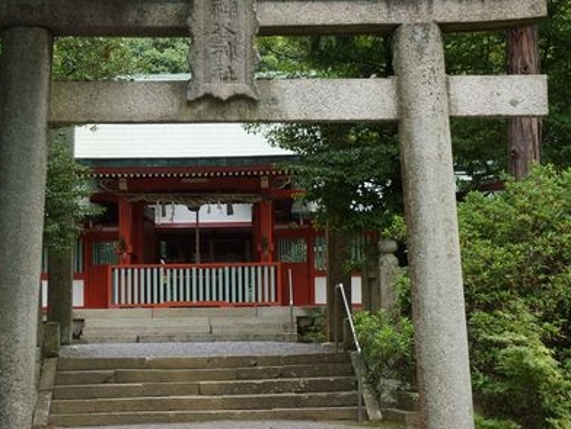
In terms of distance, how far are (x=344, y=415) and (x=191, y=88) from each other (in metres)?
6.02

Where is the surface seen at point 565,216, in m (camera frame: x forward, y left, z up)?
(5.70, -1.93, -0.02)

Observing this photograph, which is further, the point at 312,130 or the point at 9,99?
the point at 312,130

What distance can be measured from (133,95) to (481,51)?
7753mm

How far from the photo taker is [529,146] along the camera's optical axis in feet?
28.9

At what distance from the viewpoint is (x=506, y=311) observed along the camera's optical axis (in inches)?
217

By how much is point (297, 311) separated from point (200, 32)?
10.7 metres

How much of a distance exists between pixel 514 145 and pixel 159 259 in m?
13.1

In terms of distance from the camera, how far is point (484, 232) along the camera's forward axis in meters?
6.20

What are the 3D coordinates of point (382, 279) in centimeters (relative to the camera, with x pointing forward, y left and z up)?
(1076, -128, -86)

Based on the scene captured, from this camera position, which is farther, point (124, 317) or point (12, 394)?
point (124, 317)

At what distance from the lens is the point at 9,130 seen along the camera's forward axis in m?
4.55

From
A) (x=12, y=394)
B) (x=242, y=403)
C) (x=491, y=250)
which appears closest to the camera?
(x=12, y=394)

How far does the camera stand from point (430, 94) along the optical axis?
492 cm

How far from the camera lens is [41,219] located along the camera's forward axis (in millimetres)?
4626

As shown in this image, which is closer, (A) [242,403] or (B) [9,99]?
(B) [9,99]

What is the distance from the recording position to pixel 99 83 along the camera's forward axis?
15.8ft

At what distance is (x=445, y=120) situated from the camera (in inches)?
195

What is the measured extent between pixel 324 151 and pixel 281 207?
6858mm

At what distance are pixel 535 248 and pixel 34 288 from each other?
3359 mm

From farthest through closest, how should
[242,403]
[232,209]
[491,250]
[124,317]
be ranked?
[232,209] > [124,317] > [242,403] > [491,250]

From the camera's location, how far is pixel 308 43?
1181 cm

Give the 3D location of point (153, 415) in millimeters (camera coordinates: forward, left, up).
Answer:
(9432, 1574, -2389)
